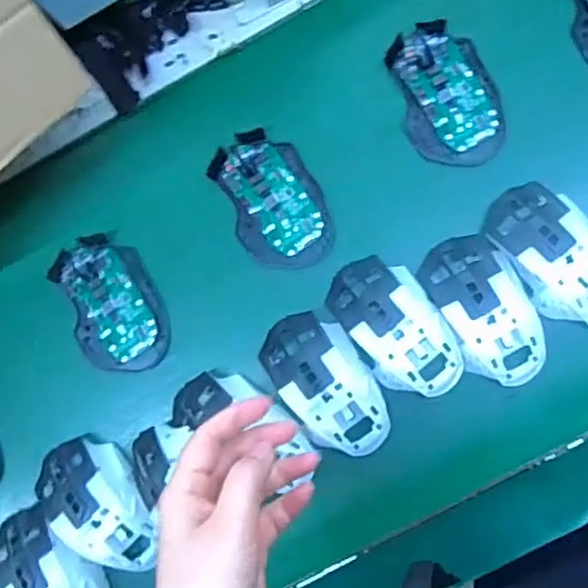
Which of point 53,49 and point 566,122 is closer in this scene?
point 53,49

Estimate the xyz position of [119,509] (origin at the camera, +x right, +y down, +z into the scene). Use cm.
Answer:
(-13.1, 16.2, 49.7)

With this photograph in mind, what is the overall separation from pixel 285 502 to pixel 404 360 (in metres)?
0.139

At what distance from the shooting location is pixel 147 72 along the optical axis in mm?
551

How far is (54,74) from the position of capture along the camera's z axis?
44.5 cm

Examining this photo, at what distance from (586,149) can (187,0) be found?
0.362 m

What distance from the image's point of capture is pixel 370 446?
0.489 meters

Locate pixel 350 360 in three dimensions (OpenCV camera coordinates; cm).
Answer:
(4.2, 4.9, 47.8)

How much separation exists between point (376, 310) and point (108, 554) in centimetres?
27.1

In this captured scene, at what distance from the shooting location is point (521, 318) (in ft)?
1.527

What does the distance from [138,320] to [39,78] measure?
190mm

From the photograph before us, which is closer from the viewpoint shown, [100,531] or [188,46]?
[100,531]

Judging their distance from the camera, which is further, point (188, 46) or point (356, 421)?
point (188, 46)

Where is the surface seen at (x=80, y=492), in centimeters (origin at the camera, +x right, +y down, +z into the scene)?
(-16.0, 14.9, 49.7)

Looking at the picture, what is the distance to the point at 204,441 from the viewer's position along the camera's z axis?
1.202 ft

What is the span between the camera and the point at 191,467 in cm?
35.6

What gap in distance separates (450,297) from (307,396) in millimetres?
126

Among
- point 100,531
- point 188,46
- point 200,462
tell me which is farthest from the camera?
point 188,46

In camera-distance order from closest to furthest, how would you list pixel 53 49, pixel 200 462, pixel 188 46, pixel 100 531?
pixel 200 462
pixel 53 49
pixel 100 531
pixel 188 46

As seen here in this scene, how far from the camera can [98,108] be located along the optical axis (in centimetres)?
55.7

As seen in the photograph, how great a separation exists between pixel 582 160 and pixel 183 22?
0.361 m

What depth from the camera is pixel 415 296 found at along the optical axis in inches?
18.65

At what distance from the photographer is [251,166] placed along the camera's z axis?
0.514 meters
